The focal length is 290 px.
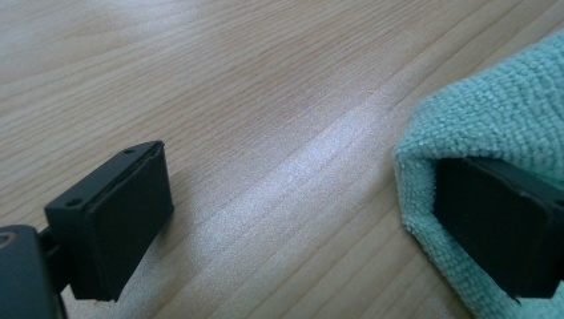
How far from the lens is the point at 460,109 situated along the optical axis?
0.255 feet

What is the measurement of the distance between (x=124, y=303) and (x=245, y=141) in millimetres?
64

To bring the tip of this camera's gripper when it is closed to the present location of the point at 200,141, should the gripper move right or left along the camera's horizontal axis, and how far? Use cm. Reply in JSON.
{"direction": "left", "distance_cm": 3.5}

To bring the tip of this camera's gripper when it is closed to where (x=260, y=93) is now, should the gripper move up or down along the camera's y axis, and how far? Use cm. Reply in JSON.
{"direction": "up", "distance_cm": 2.2}

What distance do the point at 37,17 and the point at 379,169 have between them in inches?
6.48

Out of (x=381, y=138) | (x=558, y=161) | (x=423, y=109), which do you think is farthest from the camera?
(x=381, y=138)

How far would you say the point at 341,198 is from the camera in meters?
0.101

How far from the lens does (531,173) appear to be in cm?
7.2

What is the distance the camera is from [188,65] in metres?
0.122

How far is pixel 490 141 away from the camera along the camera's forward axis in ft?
0.237

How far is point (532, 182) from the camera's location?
63mm

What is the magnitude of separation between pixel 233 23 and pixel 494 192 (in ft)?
0.396

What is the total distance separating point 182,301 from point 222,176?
41 mm

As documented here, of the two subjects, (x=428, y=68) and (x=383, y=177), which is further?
(x=428, y=68)

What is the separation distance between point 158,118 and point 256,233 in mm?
58

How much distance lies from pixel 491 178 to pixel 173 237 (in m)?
0.091

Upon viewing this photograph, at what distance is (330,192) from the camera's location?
0.102 metres

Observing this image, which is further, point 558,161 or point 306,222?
point 306,222

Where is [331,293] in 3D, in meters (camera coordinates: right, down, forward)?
(0.015, 0.041, 0.089)

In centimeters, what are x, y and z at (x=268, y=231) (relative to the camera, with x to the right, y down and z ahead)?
(-0.5, 2.4, 9.5)

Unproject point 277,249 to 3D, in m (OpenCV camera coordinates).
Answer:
(-0.002, 0.029, 0.093)

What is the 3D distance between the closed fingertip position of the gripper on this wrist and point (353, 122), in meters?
0.026

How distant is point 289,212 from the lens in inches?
3.87

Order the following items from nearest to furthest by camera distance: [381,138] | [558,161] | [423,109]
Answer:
[558,161] < [423,109] < [381,138]

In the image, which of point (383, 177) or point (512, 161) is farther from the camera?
point (383, 177)

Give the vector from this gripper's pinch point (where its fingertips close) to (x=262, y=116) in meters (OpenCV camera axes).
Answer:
(-0.012, -0.012, 0.005)

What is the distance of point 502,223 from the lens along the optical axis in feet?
0.213
